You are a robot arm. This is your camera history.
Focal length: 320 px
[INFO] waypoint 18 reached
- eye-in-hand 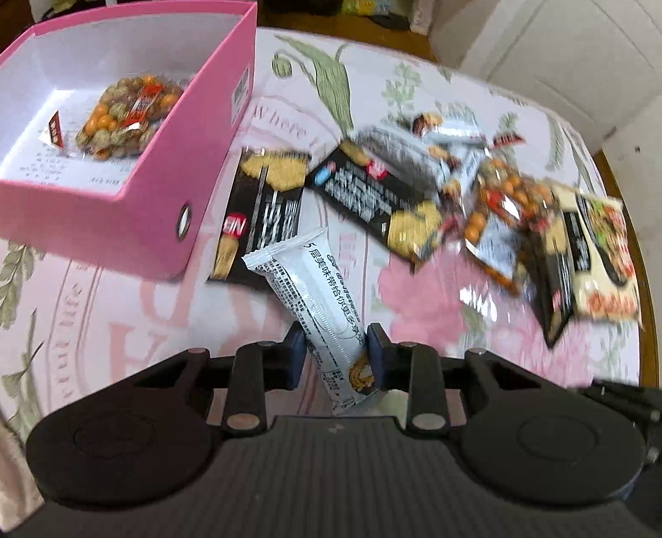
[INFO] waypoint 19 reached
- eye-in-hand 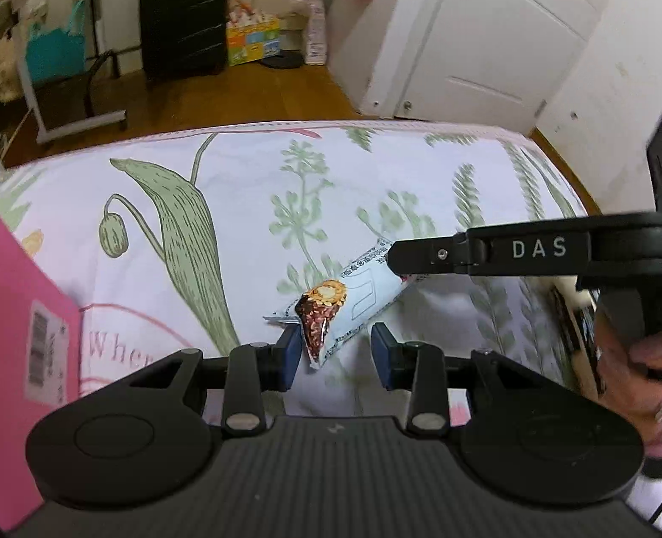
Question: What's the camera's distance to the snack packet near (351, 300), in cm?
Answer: 16.5

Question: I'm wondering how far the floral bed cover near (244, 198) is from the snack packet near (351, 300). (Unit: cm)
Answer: 12.2

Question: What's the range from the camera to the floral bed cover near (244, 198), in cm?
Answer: 23.1

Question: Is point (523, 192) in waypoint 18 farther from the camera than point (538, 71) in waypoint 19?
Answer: no

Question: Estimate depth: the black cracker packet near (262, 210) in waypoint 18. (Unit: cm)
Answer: 22.4

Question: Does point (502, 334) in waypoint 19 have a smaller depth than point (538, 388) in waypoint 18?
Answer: no

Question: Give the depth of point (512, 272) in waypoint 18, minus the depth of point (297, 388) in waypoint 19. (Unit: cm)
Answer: 8.0

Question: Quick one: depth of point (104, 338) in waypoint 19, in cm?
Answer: 15.6

